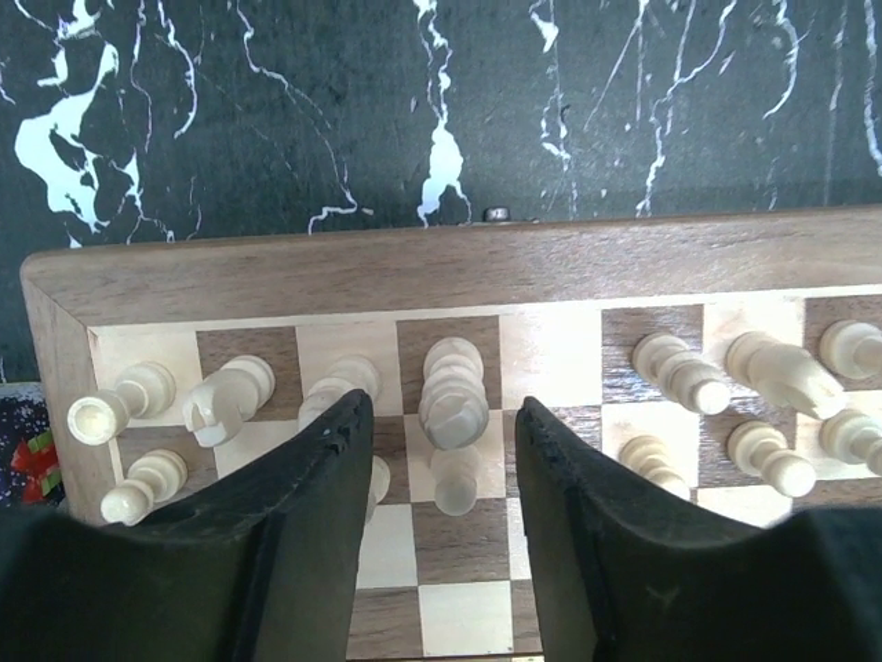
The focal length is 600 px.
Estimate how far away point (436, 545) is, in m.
0.194
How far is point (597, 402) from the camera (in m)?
0.183
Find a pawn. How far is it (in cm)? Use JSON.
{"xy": [764, 458], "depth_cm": 17.2}
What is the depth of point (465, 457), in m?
0.187
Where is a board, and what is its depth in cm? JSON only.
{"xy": [553, 293], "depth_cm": 17.6}
